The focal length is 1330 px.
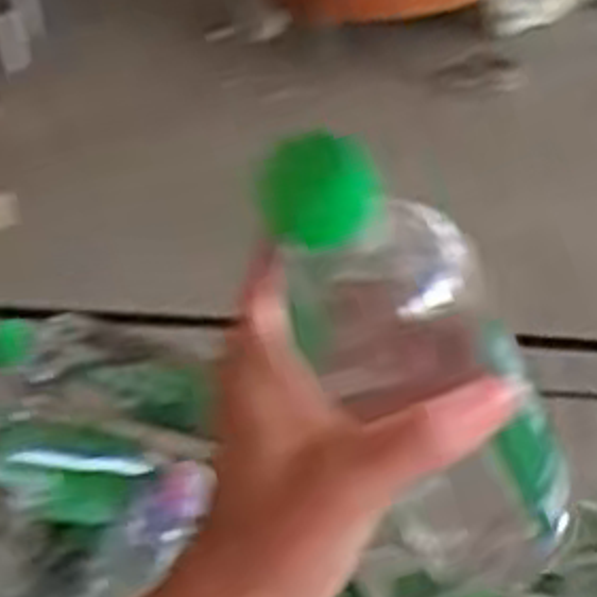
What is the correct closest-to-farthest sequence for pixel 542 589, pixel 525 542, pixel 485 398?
pixel 485 398 → pixel 525 542 → pixel 542 589

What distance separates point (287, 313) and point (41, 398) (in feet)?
1.584

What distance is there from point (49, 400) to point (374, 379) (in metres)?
0.474

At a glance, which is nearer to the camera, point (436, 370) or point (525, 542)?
point (436, 370)

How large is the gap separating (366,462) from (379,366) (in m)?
0.032

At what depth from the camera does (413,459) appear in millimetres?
400

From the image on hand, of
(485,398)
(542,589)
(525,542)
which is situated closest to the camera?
(485,398)

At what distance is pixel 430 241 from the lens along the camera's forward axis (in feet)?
1.331

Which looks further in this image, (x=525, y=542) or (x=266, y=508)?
(x=525, y=542)

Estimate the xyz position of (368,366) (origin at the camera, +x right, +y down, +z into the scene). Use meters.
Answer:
(0.022, 0.022, 0.423)

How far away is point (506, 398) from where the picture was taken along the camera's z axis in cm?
40.1

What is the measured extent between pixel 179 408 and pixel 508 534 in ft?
1.328

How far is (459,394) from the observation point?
0.395 m

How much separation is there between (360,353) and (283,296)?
3.1cm

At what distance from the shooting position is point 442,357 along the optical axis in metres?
0.402

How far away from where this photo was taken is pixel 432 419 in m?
0.393

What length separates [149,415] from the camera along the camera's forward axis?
86.1cm

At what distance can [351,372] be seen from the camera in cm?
42.9

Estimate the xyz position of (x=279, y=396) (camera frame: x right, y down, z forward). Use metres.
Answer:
(-0.006, 0.031, 0.413)

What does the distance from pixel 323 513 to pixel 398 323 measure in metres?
0.066

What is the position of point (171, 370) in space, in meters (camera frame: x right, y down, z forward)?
(-0.081, 0.047, 0.856)

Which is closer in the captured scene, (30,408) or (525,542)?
(525,542)

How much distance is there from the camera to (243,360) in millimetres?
410
